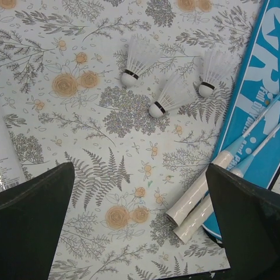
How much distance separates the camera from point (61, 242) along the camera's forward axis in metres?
0.36

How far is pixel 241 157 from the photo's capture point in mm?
438

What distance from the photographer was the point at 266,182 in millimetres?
436

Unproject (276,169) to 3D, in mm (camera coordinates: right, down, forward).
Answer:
(269, 59, 445)

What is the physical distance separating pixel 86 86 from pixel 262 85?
13.96 inches

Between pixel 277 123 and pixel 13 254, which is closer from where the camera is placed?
pixel 13 254

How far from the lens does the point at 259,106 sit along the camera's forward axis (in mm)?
459

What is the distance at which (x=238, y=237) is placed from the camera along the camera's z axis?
10.2cm

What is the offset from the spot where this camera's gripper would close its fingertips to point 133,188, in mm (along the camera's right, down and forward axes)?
(-12, 64, 249)

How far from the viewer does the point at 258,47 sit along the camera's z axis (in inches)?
18.33

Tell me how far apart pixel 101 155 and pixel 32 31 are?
0.23 metres

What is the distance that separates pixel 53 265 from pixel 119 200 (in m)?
0.14

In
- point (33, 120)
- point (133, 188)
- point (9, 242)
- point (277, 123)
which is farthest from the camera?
point (277, 123)

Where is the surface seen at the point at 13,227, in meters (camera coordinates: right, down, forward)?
(-0.046, 0.032, 0.081)

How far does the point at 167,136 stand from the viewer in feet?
1.38

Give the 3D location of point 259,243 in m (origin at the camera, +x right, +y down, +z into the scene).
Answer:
(0.045, 0.039, 0.085)

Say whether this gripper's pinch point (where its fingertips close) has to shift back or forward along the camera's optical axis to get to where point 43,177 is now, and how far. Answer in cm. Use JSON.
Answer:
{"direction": "back", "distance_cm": 3.3}

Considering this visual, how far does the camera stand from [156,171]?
16.16 inches

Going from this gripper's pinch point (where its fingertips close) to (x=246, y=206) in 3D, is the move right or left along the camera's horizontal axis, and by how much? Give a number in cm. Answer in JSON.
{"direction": "right", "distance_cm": 4.5}

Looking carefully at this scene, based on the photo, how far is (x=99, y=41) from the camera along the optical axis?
0.40 m

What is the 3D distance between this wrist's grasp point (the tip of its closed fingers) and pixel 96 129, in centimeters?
25.3

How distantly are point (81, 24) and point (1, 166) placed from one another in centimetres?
26.4

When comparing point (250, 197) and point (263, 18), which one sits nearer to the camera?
point (250, 197)

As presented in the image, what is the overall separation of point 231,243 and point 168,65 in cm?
37.1

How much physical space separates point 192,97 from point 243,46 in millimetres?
181

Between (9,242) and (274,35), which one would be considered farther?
(274,35)

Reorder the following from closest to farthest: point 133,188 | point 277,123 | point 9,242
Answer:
point 9,242, point 133,188, point 277,123
